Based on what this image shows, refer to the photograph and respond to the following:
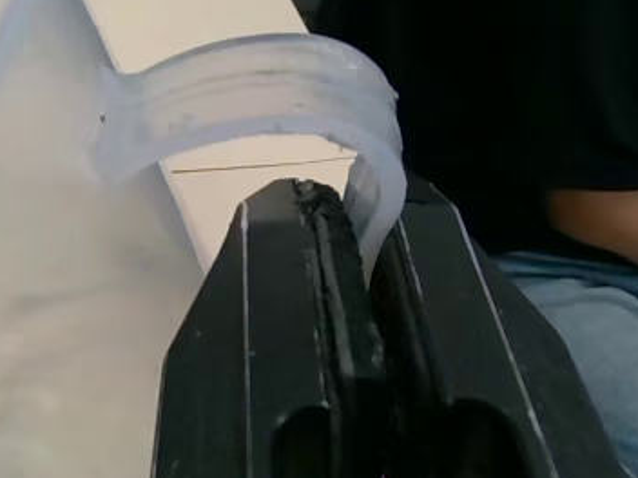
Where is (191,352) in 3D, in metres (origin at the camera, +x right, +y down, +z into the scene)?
(-0.011, 0.010, 0.061)

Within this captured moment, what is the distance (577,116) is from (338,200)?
48.2cm

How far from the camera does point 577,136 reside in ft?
1.73

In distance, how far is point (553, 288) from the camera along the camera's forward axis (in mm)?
631

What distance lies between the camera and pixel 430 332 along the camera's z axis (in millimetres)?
62

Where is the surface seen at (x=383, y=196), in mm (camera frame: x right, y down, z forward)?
(6, -4, 71)

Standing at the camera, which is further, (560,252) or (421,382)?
(560,252)

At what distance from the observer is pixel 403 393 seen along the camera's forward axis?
0.06 metres

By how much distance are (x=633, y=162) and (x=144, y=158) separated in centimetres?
53.3

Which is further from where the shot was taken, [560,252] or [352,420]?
[560,252]

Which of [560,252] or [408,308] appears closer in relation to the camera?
[408,308]

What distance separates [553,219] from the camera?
616 mm

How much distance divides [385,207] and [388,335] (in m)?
0.01

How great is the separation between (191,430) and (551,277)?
0.63 meters

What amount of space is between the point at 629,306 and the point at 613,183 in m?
0.14

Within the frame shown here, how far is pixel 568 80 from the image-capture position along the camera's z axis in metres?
0.50

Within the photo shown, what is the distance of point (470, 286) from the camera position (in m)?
0.07

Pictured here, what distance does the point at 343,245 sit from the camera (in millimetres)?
71

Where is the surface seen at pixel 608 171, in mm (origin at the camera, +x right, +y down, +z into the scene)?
(216, -51, 550)

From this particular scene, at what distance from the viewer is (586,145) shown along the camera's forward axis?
533 millimetres
